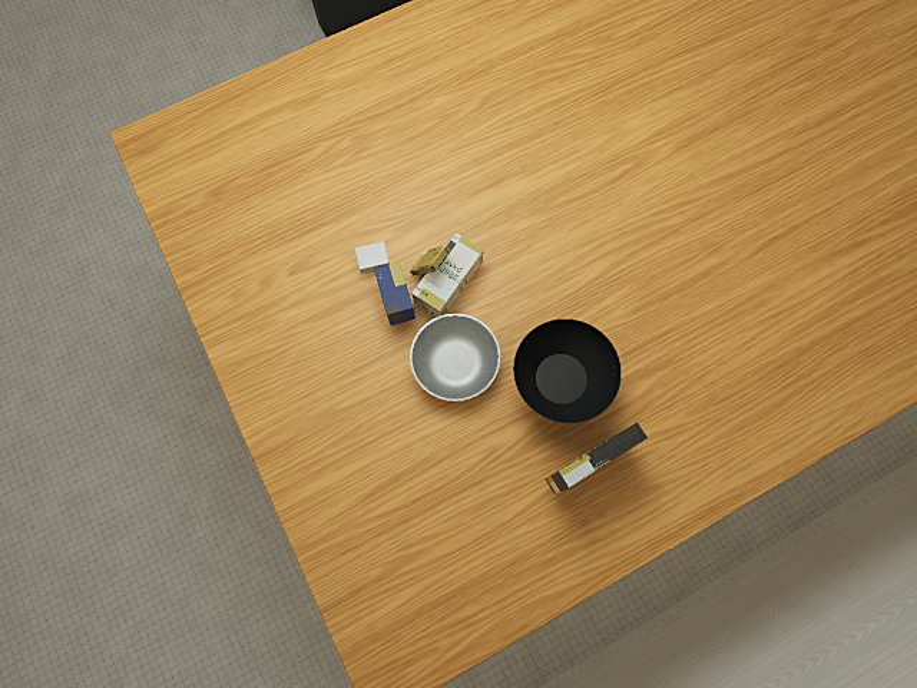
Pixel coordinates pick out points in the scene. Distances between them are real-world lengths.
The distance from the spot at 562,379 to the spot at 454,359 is 16 centimeters.
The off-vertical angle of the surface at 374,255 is 90°.
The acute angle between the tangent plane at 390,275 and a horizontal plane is 0°.
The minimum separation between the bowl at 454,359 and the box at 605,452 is 15 centimeters.
